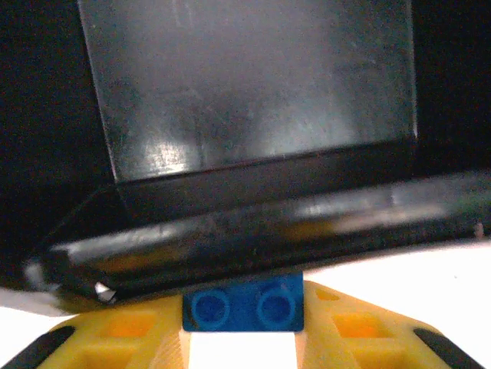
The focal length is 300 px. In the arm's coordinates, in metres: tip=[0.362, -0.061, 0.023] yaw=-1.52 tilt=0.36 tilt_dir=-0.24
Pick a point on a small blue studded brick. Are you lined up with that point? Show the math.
Small blue studded brick: at (245, 302)
Going straight down, the gripper lands at: (243, 297)
Error right in the picture ~ -0.001 m
Error up in the picture ~ 0.007 m
Picture right, in the arm's axes = (cos(yaw), sin(yaw)) = (cos(-1.52), sin(-1.52)) = (0.051, -0.999)
Picture up, in the arm's axes = (-sin(yaw), cos(yaw)) = (0.999, 0.051)
Move = error right * picture right + error up * picture up = -0.001 * (0.051, -0.999) + 0.007 * (0.999, 0.051) = (0.007, 0.001) m
Target = tip + move = (0.362, -0.061) + (0.007, 0.001) = (0.369, -0.060) m
Length of the move = sqrt(0.007**2 + 0.001**2) = 0.007 m
Lined up (within 0.02 m)? 0.007 < 0.02, so yes
